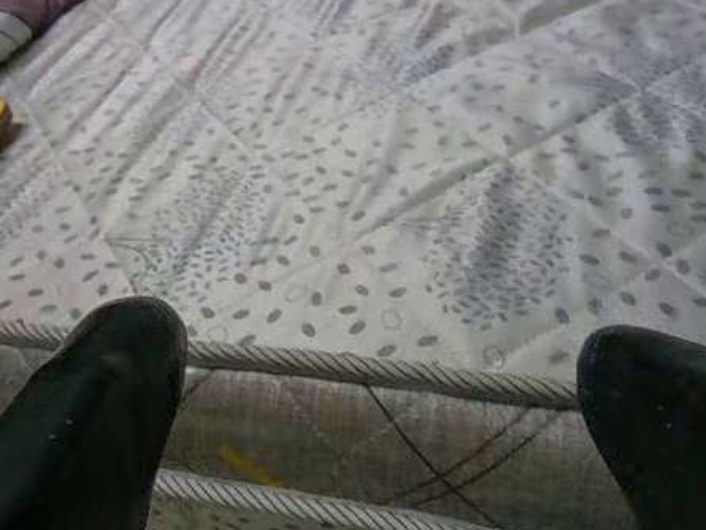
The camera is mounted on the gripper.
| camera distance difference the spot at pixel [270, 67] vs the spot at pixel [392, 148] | 89 millimeters. |
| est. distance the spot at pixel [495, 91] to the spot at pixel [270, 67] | 160 millimeters. |
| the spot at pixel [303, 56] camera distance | 461 millimeters. |
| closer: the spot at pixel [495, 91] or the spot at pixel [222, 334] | The spot at pixel [222, 334]. |
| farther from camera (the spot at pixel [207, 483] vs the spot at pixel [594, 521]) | The spot at pixel [207, 483]. |
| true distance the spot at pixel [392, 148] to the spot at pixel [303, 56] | 134 millimeters. |
